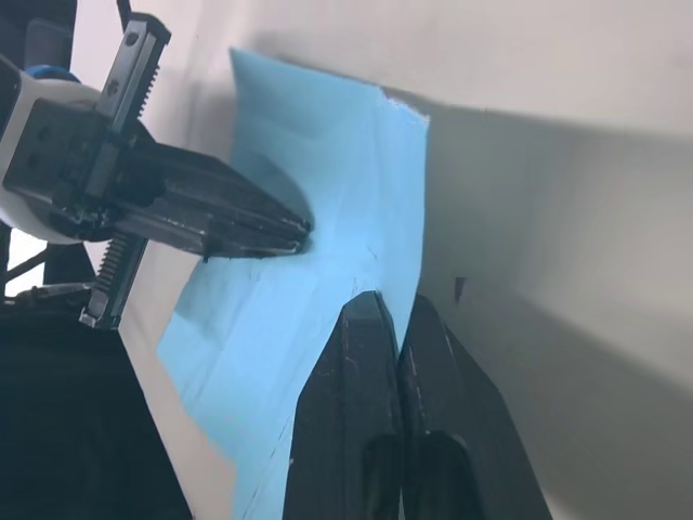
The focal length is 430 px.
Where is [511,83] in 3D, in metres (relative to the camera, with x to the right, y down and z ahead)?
(0.034, -0.036, 0.087)

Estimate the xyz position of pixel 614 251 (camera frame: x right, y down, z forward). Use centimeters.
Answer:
(4.7, -0.1, 7.3)

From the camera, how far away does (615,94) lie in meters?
0.074

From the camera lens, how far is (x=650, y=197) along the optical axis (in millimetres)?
70

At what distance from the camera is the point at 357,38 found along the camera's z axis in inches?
4.84

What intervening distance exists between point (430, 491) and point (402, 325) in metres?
0.026

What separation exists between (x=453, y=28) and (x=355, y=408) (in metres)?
0.087

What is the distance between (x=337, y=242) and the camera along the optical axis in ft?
0.402

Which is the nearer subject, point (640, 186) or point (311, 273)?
point (640, 186)

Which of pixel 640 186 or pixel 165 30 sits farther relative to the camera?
pixel 165 30

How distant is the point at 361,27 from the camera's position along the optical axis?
12.2cm

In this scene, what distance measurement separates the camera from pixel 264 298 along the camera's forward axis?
143 millimetres

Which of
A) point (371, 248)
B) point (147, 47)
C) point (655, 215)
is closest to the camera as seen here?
point (655, 215)

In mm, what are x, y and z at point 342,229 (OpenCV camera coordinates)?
(-1, -8, 121)

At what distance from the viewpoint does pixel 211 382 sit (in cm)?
15.7

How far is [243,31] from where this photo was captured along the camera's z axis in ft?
0.593

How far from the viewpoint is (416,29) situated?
4.20 inches

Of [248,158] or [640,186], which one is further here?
[248,158]

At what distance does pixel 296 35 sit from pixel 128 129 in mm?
67

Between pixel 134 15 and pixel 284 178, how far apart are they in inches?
3.30

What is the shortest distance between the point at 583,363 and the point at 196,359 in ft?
0.452

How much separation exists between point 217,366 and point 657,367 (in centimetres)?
13.4

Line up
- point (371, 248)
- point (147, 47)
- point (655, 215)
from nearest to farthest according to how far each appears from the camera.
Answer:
point (655, 215) < point (371, 248) < point (147, 47)
